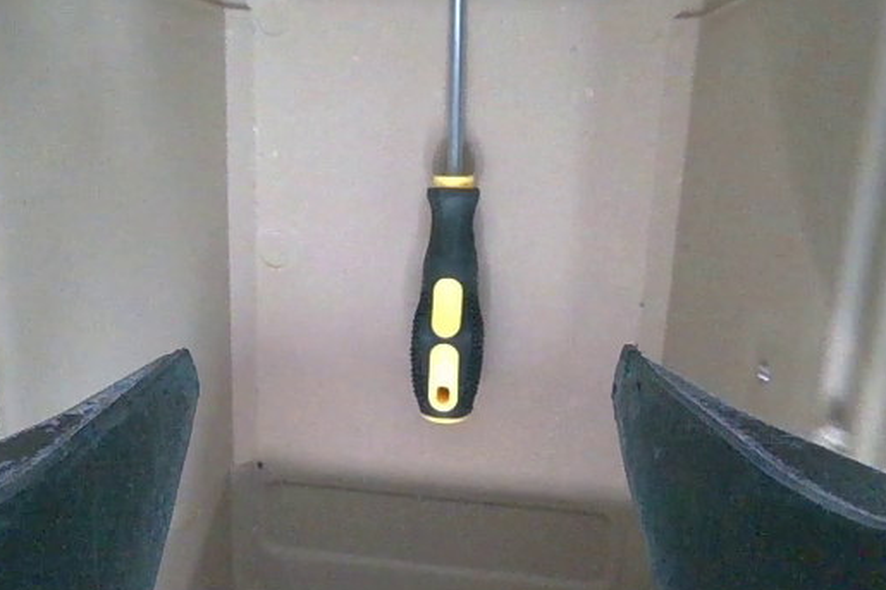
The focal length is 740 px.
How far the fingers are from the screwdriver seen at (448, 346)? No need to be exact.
16 cm.
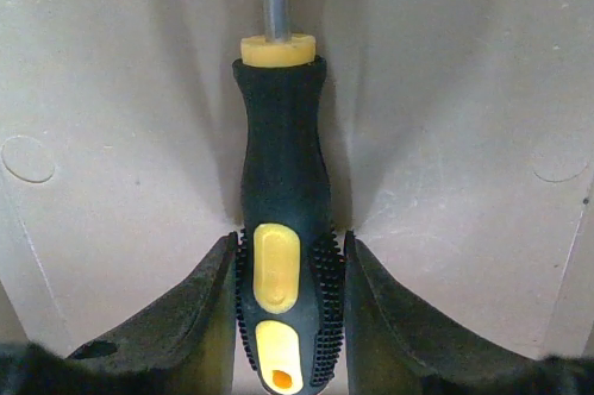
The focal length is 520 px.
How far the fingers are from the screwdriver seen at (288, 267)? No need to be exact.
3 cm.
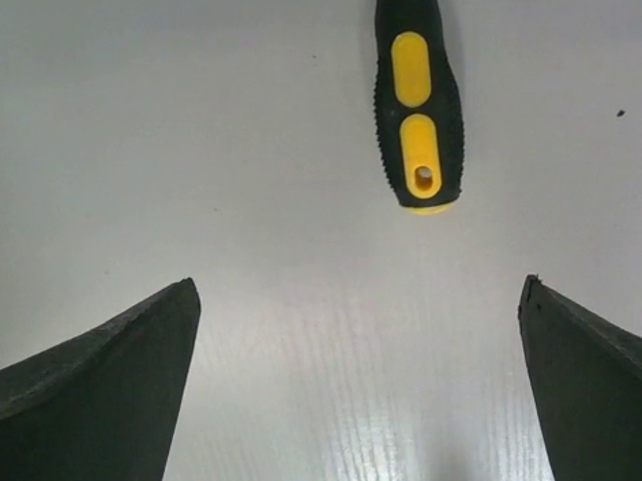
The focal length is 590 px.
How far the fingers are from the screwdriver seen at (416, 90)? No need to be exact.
8 cm.
